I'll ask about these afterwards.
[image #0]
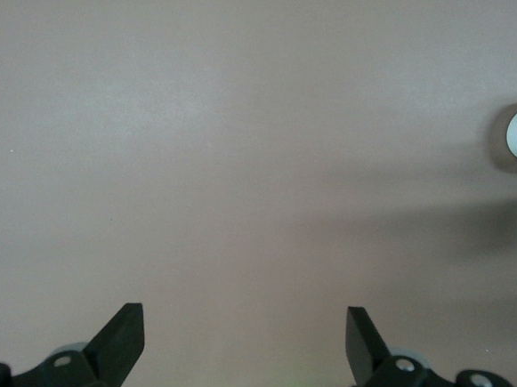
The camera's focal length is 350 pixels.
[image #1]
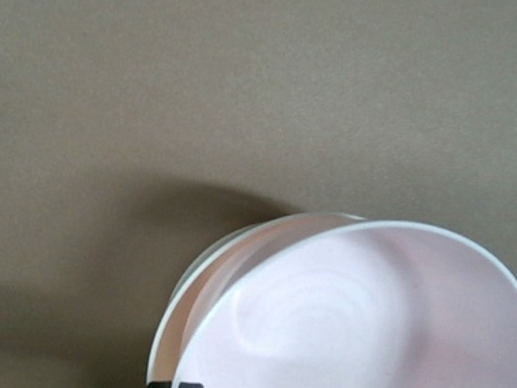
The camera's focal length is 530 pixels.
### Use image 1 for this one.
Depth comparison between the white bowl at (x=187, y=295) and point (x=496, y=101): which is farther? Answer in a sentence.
Between the white bowl at (x=187, y=295) and point (x=496, y=101), the object deeper in the scene is point (x=496, y=101).

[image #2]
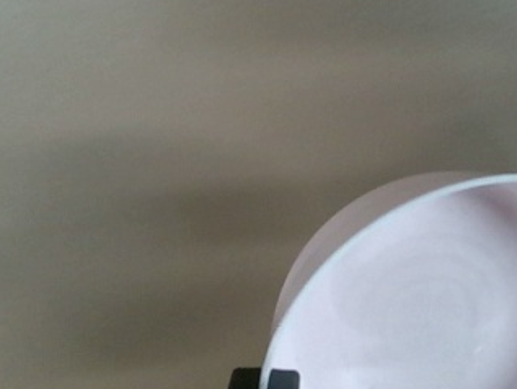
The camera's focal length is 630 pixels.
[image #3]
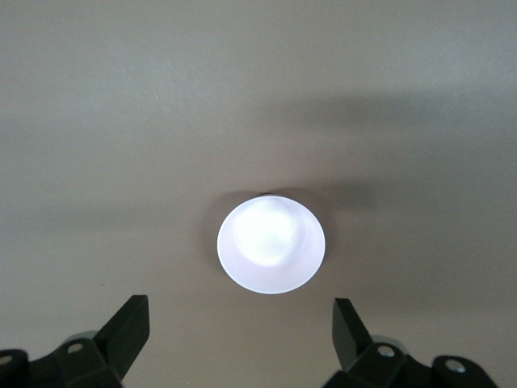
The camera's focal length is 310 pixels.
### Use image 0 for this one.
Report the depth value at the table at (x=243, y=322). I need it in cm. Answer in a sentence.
The table at (x=243, y=322) lies at roughly 65 cm from the camera.

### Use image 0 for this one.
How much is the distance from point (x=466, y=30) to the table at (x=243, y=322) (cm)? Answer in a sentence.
Measured in 3D, the distance from point (x=466, y=30) to the table at (x=243, y=322) is 64 cm.

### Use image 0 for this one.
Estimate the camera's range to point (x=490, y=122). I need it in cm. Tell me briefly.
The camera is separated from point (x=490, y=122) by 59 cm.

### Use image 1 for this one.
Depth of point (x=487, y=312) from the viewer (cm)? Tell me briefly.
Along the camera's viewing axis, point (x=487, y=312) is 17 cm out.

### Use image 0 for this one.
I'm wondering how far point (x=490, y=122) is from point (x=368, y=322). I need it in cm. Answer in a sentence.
Measured in 3D, the distance from point (x=368, y=322) to point (x=490, y=122) is 60 cm.

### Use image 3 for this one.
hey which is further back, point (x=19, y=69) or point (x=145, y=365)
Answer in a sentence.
Comparing point (x=19, y=69) with point (x=145, y=365), the object at greater depth is point (x=145, y=365).

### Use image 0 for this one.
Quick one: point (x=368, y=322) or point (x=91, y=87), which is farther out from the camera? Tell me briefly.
For point (x=91, y=87) versus point (x=368, y=322), the deeper object is point (x=91, y=87).

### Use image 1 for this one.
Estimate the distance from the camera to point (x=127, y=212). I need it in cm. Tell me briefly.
In camera coordinates, point (x=127, y=212) has a depth of 20 cm.

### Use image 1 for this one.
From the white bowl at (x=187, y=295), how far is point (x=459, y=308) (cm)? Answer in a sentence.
The estimated distance from point (x=459, y=308) to the white bowl at (x=187, y=295) is 9 cm.

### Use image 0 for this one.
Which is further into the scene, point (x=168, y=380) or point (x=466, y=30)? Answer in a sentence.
Between point (x=168, y=380) and point (x=466, y=30), the object deeper in the scene is point (x=168, y=380).

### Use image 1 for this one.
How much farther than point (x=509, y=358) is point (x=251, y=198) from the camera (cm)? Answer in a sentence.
How much farther point (x=251, y=198) is than point (x=509, y=358) from the camera: 5 cm.

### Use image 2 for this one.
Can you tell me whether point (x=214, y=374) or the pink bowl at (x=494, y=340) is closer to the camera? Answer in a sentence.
Of the pink bowl at (x=494, y=340) and point (x=214, y=374), the one nearer the lens is the pink bowl at (x=494, y=340).

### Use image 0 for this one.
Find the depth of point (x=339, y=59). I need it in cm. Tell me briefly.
The scene depth at point (x=339, y=59) is 58 cm.

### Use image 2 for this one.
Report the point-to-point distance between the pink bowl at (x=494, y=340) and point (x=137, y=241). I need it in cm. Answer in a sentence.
The straight-line distance between the pink bowl at (x=494, y=340) and point (x=137, y=241) is 18 cm.

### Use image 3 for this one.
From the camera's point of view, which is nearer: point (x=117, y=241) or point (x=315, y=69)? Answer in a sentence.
Out of point (x=117, y=241) and point (x=315, y=69), closest to the camera is point (x=315, y=69).

